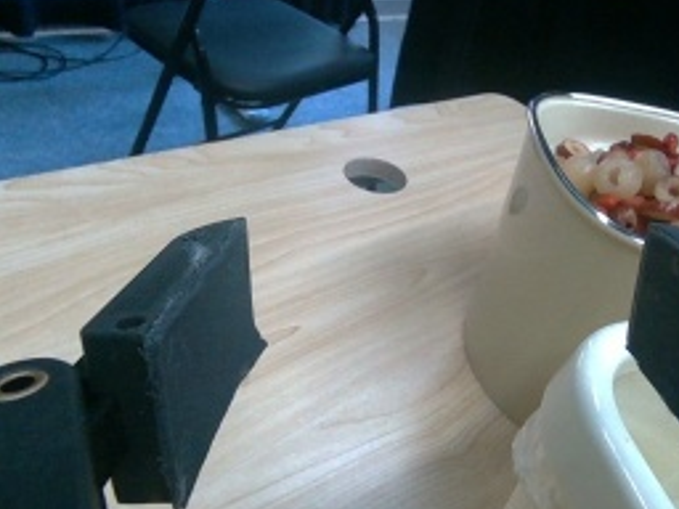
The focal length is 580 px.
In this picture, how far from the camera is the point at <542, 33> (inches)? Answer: Around 55.5 inches.
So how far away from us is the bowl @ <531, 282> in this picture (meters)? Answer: Maybe 0.251 meters.
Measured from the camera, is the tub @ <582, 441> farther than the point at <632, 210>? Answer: nope
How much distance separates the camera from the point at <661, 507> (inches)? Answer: Around 3.7 inches.
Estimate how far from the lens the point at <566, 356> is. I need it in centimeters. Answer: Looks like 24.8 centimeters.
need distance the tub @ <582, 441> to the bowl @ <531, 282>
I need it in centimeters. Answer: About 15.1 centimeters.
